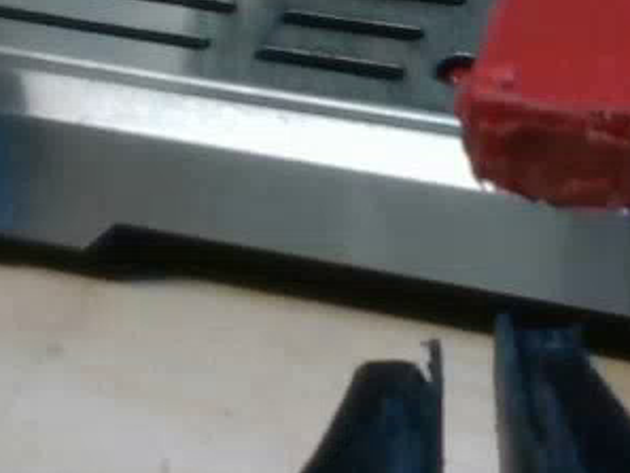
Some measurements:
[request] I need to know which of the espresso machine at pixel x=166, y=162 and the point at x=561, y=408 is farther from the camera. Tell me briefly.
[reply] Looks like the espresso machine at pixel x=166, y=162.
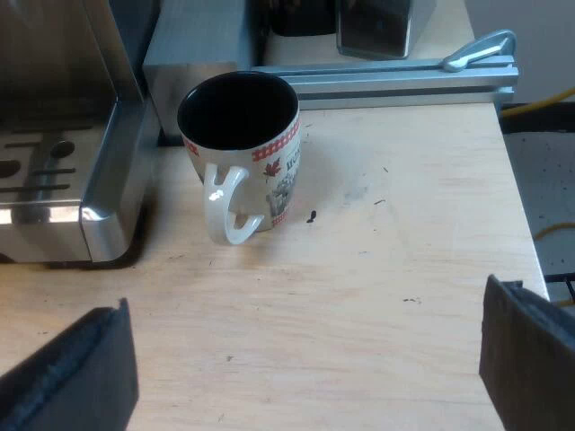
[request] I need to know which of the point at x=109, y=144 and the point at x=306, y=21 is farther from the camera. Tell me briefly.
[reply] Looks like the point at x=306, y=21.
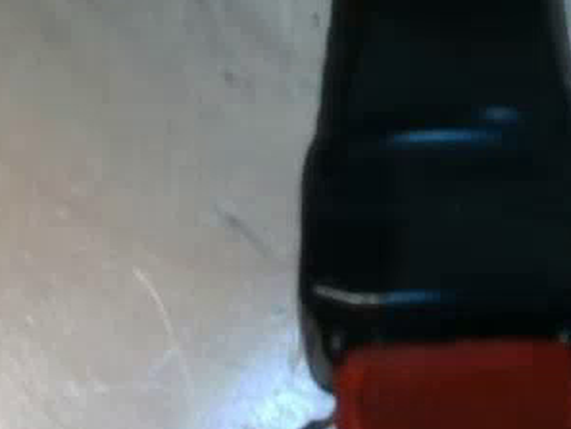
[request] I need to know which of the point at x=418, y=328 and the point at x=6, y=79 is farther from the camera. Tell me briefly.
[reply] Looks like the point at x=6, y=79.
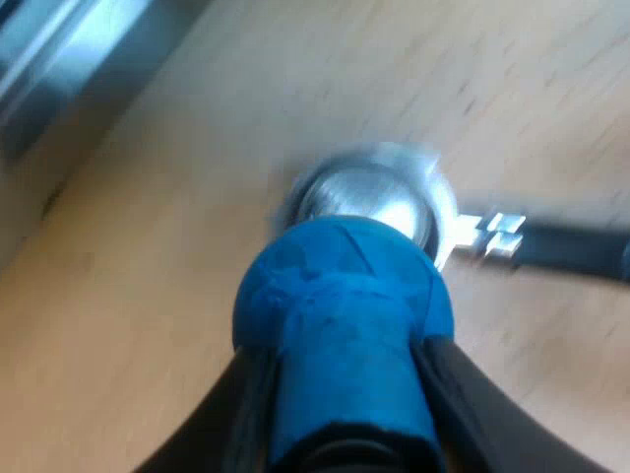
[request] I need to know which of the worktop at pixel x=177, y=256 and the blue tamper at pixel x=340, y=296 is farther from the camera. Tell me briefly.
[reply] Looks like the worktop.
